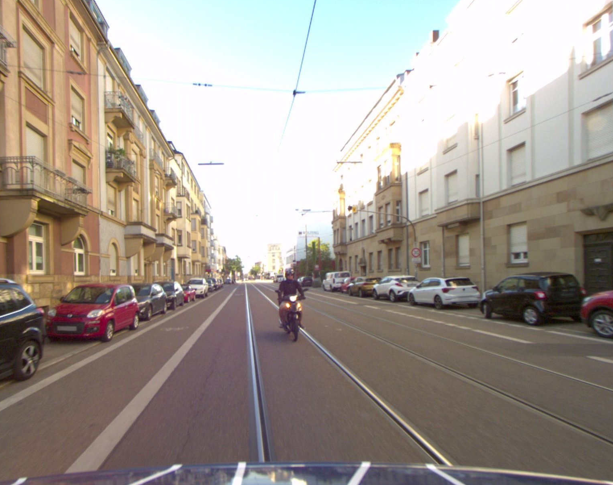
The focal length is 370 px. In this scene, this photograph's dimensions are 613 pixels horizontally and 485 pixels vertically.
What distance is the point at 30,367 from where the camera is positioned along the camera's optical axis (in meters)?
5.21

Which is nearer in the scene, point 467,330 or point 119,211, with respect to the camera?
point 467,330

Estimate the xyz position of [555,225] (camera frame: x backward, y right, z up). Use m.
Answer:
(-16.74, 9.58, 0.53)

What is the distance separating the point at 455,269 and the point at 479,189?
15.6ft

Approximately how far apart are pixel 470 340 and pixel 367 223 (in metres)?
29.4

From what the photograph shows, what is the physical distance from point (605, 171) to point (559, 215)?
2.17 metres

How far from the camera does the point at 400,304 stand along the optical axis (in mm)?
22630

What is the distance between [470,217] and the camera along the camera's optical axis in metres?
21.3

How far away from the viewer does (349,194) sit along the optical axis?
45.4 m

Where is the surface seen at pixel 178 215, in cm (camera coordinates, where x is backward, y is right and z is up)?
(-3993, -1471, 298)

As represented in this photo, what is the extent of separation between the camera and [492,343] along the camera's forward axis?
958 cm

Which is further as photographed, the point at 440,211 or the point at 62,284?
the point at 440,211

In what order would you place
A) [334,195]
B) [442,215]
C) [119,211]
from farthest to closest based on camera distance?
[334,195]
[442,215]
[119,211]

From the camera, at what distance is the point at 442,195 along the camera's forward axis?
24.0m

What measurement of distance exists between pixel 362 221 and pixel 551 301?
29450 mm

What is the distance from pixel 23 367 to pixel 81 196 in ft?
34.8

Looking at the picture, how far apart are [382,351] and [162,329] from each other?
729 centimetres

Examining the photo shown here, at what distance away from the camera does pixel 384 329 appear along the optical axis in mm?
11715

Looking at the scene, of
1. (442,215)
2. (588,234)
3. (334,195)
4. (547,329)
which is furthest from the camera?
(334,195)

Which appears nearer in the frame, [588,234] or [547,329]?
[547,329]

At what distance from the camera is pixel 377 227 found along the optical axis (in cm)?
3658

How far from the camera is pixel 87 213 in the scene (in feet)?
53.3

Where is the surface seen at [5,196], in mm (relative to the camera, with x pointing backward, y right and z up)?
(-9874, -9156, 1424)
